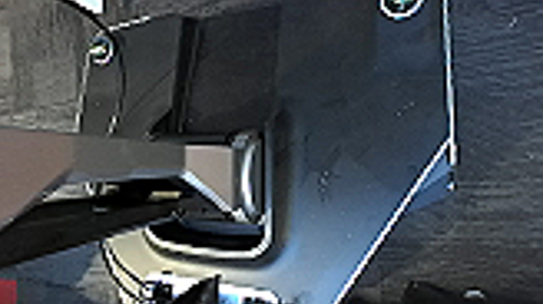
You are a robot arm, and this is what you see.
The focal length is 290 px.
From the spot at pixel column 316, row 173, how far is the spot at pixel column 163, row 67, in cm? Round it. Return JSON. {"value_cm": 34}
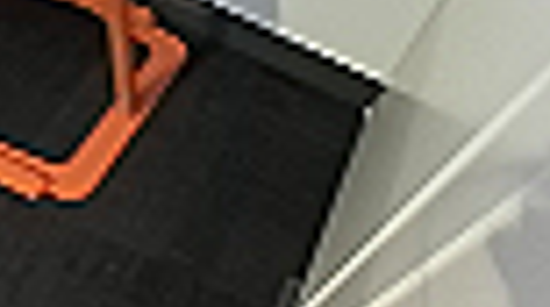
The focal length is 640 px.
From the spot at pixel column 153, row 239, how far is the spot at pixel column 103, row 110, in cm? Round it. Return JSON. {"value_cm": 27}
